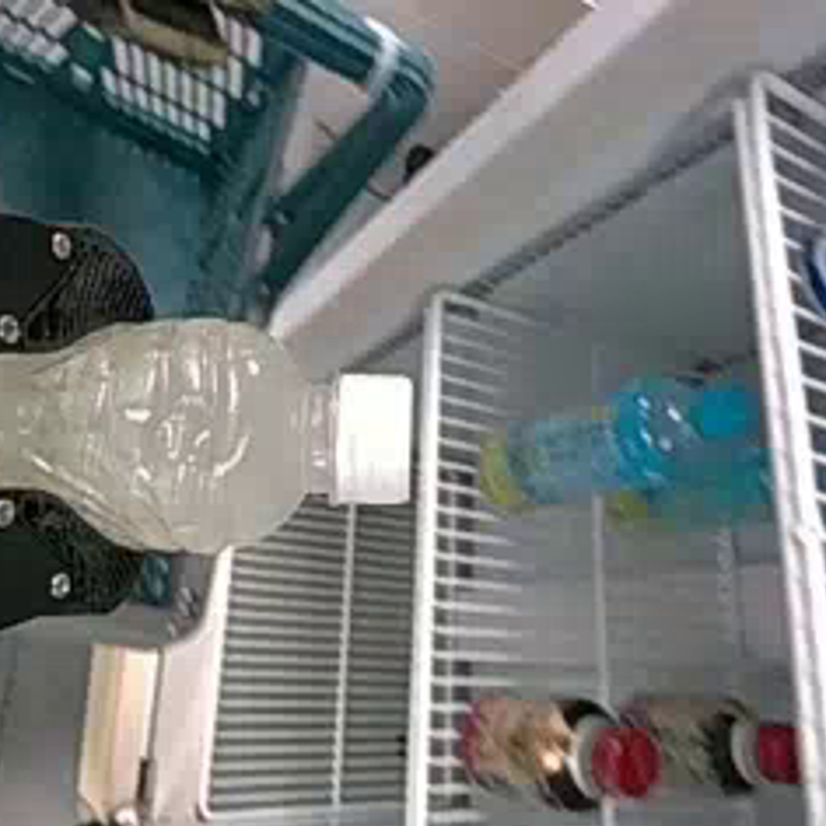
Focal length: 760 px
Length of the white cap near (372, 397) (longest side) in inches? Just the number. 1.1
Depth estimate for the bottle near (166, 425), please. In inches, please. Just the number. 5.8
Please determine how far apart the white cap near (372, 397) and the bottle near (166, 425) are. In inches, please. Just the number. 1.7
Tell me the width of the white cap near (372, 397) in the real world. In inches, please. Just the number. 0.6
